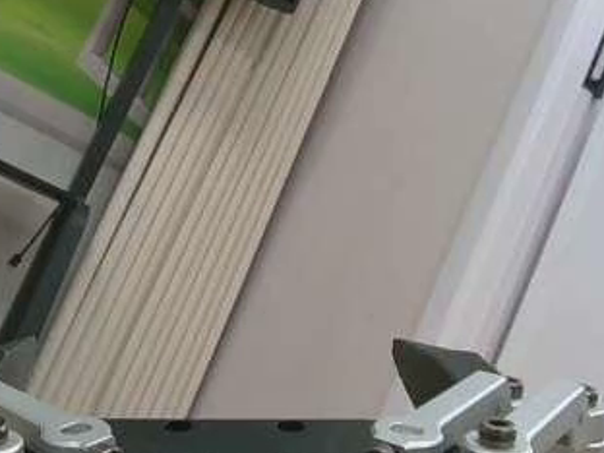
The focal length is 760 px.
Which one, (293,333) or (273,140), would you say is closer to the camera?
(293,333)

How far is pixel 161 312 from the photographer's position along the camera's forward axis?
1.66 meters

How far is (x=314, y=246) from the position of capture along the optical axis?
1.65m

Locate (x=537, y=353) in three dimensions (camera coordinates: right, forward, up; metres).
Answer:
(0.387, 1.369, -0.212)

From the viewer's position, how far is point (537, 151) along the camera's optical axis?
4.315ft

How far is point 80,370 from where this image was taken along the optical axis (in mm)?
1585

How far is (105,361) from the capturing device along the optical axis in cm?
161.3

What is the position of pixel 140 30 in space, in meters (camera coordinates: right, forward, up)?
(-0.376, 1.715, 0.457)

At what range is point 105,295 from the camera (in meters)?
1.60

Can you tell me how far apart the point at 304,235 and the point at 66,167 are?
1.829 feet

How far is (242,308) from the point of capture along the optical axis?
176.1cm

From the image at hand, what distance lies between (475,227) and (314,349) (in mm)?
406

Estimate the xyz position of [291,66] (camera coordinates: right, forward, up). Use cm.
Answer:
(-2.8, 176.0, 36.9)

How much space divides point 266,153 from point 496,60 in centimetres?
55.0

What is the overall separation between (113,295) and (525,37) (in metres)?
0.95

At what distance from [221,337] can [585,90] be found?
924 millimetres

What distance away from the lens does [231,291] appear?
1.74 m

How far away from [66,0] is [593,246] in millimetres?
1174

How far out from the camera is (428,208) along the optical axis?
1423mm

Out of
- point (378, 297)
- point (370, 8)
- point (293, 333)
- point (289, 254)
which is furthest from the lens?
point (370, 8)

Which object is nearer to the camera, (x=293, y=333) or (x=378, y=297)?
(x=378, y=297)

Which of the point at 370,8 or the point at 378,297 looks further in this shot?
the point at 370,8

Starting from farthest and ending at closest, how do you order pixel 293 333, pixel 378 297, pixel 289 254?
pixel 289 254, pixel 293 333, pixel 378 297
